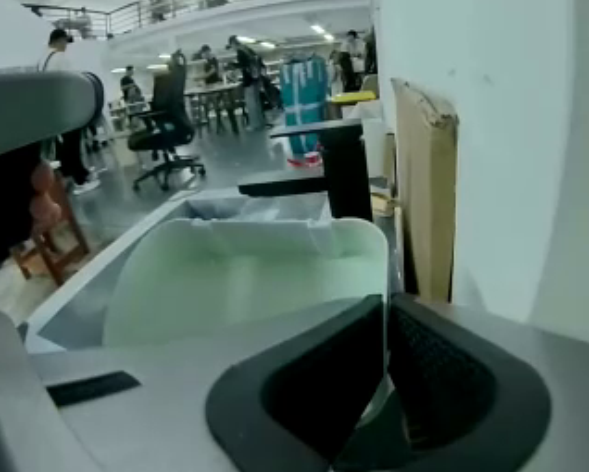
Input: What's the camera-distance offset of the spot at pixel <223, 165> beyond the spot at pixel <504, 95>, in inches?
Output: 111.9 inches
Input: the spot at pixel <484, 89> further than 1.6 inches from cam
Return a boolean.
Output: True
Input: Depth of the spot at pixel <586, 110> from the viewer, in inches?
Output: 1.2 inches
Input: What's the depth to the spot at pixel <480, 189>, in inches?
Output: 4.0 inches
